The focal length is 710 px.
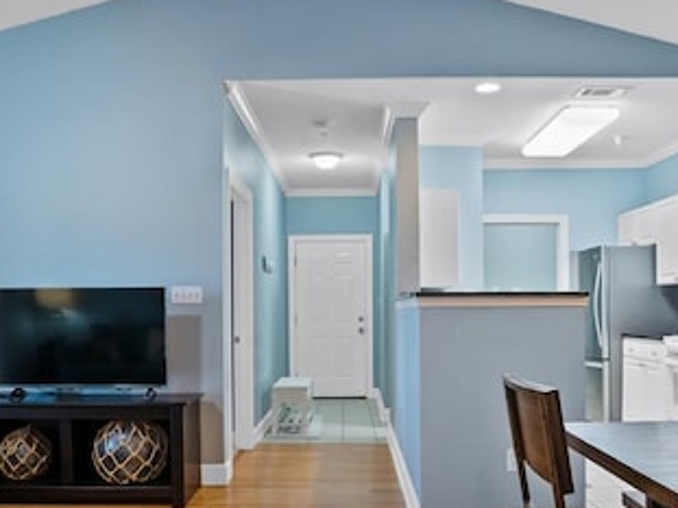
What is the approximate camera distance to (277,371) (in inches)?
304

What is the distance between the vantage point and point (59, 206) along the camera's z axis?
4.51 metres

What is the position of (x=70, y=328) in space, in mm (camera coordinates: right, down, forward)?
(-1582, 445, 4224)

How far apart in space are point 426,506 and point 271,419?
10.9 feet

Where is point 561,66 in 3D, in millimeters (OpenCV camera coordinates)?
(1345, -1121, 4400)

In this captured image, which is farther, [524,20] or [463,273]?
[463,273]

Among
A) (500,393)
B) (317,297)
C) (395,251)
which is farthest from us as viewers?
(317,297)

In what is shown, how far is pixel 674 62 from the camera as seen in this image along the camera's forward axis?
14.4ft

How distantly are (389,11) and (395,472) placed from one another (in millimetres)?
2905

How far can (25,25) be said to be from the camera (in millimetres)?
4574

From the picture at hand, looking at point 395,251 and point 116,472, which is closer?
point 116,472

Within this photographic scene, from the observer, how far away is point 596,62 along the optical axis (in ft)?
14.4

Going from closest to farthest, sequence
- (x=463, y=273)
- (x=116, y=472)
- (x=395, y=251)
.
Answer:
(x=116, y=472) → (x=395, y=251) → (x=463, y=273)

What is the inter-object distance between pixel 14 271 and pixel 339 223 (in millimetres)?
4401

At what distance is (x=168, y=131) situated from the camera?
4507mm

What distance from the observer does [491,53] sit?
4.39m

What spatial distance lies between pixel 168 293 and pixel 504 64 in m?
2.47

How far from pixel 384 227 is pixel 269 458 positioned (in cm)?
229

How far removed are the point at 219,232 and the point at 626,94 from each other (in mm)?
2777

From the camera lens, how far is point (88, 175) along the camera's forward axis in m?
4.50

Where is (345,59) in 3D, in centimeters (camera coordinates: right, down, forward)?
(4, -116, 444)

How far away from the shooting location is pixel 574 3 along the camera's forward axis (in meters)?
4.21
